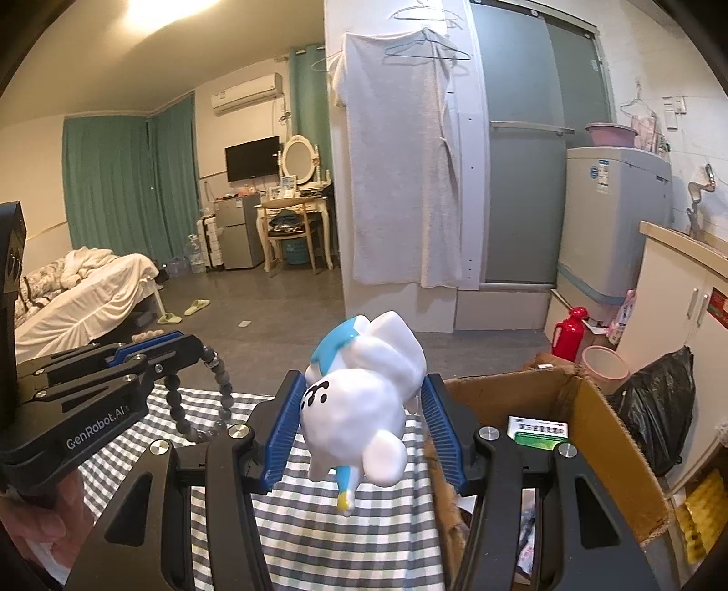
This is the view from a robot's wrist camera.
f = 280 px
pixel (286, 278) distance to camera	8.5 ft
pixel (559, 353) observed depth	3.4 ft
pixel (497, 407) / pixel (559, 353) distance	3.2 ft
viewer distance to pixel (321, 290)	7.3 ft
